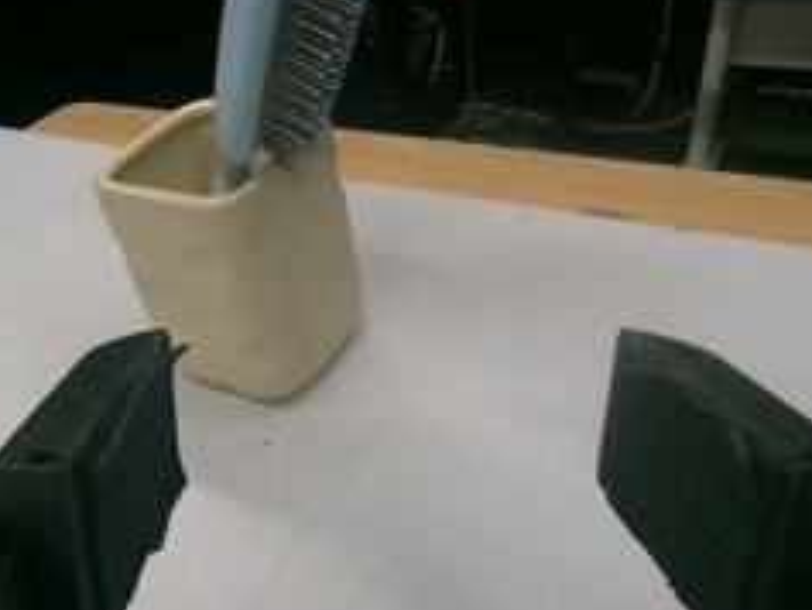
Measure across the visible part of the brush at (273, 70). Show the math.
True size ≈ 4.4 cm
Edges: (216, 62), (341, 80)
Apparent size = √((341 - 216)² + (80 - 62)²) = 126 px
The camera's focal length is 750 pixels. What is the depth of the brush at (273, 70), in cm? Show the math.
Distance = focal length × true size / apparent size = 750 × 4.4 / 126 = 26.2 cm
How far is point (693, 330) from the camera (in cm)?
32.8
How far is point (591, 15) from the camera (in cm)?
161.9
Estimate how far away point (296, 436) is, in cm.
32.1
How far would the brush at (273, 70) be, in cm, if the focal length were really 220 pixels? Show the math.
Distance = focal length × true size / apparent size = 220 × 4.4 / 126 = 7.7 cm
